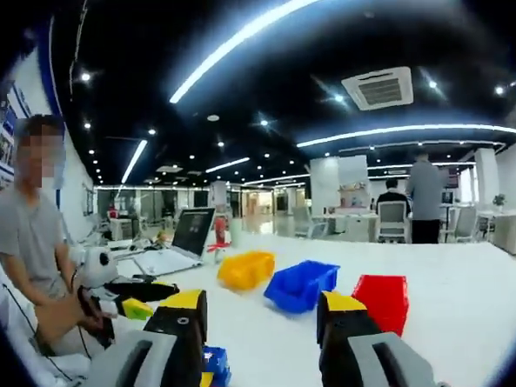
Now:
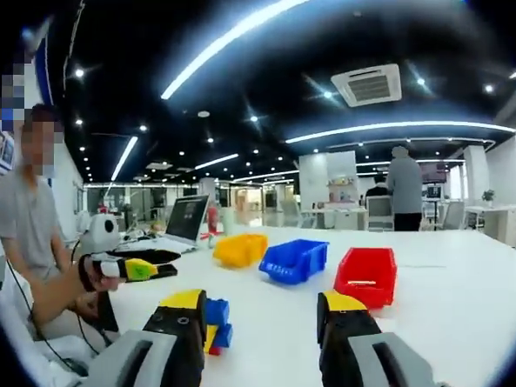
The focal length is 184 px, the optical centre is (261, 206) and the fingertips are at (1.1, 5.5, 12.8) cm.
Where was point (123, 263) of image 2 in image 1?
[120, 304]
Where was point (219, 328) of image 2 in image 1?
[216, 374]
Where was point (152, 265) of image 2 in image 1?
[149, 308]
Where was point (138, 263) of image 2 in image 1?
[135, 305]
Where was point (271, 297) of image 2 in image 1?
[276, 327]
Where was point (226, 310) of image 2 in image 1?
[223, 358]
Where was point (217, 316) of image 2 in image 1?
[213, 364]
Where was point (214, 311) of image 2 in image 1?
[211, 360]
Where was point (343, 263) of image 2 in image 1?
[354, 291]
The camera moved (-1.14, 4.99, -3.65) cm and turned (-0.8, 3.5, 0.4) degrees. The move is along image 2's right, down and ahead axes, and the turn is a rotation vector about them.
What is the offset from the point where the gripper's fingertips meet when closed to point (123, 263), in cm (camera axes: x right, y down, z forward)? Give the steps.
In image 1: (120, 304)
Lens distortion: too large to triangulate
Depth ≈ 18.9 cm
Right of the camera ≈ -18.8 cm
Down from the camera ≈ 7.8 cm
Offset = (right, down, depth) - fingertips = (-18.8, 7.8, 18.9) - (1.1, 5.5, 12.8) = (-19.9, 2.3, 6.1) cm
Between the fingers? no
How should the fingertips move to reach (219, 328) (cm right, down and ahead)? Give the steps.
In image 1: (216, 374)
Lens distortion: too large to triangulate
Depth ≈ 18.5 cm
Right of the camera ≈ -5.1 cm
Down from the camera ≈ 14.9 cm
Offset = (right, down, depth) - fingertips = (-5.1, 14.9, 18.5) - (1.1, 5.5, 12.8) = (-6.2, 9.4, 5.7) cm
Between the fingers? no
